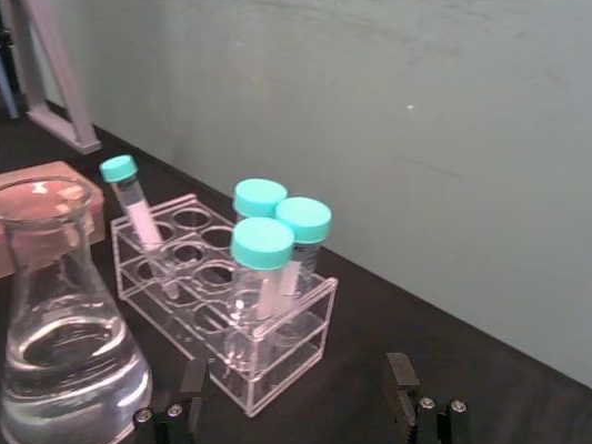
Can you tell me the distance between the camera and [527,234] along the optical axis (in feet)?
2.241

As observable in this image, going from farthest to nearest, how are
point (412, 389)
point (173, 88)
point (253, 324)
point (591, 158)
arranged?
point (173, 88) → point (591, 158) → point (253, 324) → point (412, 389)

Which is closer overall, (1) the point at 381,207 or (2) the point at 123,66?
(1) the point at 381,207

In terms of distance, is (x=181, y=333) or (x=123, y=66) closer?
(x=181, y=333)

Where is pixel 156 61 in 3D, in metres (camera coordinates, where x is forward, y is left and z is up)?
(1.085, 0.353, 0.405)

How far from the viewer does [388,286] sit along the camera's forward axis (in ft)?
1.349

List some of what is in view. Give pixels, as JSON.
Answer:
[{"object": "clear tube rack", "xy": [260, 364]}]

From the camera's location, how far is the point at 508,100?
62.8 cm

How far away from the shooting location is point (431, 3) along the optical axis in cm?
64.2

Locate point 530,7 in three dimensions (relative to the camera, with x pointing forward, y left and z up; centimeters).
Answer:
(57.0, -30.2, 27.8)

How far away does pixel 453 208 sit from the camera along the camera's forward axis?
0.741 metres

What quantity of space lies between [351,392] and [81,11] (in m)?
1.321

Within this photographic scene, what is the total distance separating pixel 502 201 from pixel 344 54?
356mm

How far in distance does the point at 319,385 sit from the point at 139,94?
1.087 m

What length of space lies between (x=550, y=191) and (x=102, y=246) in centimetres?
59.9

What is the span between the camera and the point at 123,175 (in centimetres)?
28.9

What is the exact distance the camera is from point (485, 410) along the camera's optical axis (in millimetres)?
307

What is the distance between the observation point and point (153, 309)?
13.67 inches
